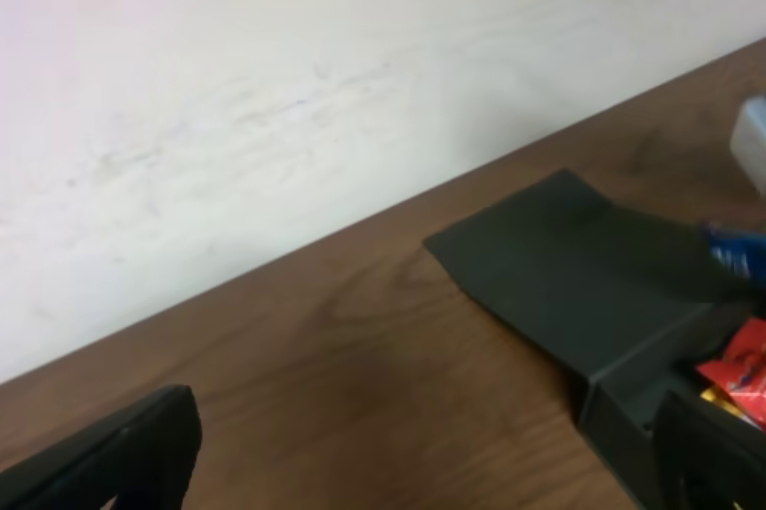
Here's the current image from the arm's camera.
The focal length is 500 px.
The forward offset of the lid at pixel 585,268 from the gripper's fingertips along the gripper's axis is 12.2 inches.
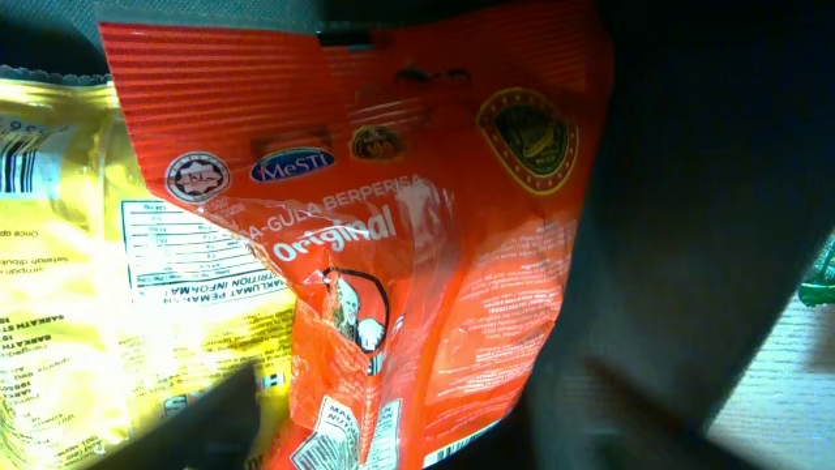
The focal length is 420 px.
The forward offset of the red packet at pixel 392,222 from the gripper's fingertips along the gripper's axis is 0.2 inches.
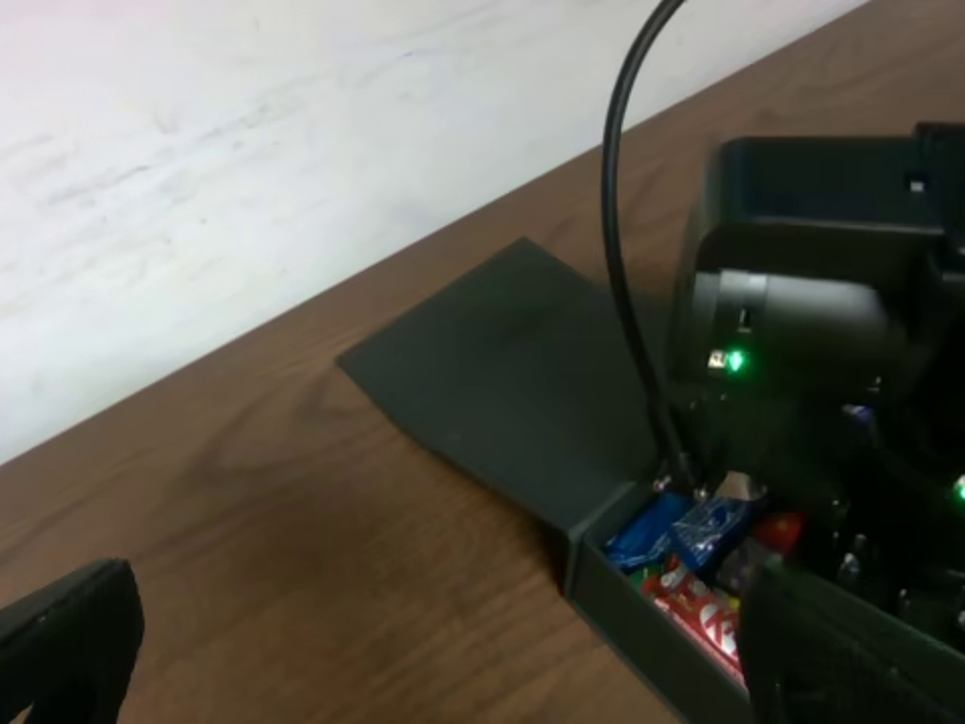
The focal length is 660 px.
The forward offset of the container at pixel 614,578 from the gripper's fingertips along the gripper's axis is 6.6 inches.
